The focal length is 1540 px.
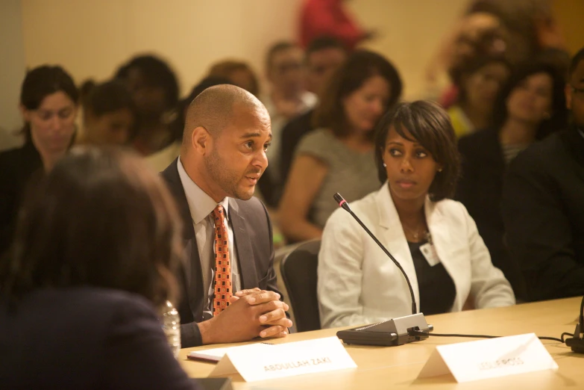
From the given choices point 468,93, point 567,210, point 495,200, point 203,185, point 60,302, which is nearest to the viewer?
point 60,302

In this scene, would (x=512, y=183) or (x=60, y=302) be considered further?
(x=512, y=183)

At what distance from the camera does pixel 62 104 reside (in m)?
6.86

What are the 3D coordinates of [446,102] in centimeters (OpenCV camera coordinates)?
(101, -60, 1013)

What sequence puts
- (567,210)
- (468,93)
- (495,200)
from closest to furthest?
1. (567,210)
2. (495,200)
3. (468,93)

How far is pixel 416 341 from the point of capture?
4195mm

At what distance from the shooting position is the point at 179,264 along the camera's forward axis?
451 cm

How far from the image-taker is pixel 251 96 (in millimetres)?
5004

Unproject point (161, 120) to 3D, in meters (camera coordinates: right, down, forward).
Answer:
(-0.67, -0.38, 7.95)

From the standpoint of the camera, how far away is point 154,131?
7.80m

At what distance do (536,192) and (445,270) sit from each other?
68 cm

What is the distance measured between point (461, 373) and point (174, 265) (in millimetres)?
1055

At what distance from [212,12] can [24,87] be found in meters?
2.39

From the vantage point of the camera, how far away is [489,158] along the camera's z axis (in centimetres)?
817

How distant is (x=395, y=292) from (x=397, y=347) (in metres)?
1.22

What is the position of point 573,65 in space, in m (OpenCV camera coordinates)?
(1.13, -0.52, 6.20)

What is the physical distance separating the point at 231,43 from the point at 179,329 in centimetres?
523

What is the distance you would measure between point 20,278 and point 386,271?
315 cm

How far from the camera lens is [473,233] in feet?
19.3

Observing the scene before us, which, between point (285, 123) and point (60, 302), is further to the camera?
point (285, 123)

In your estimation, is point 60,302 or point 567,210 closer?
point 60,302

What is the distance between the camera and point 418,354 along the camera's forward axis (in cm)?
389

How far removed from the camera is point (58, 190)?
2.28 metres
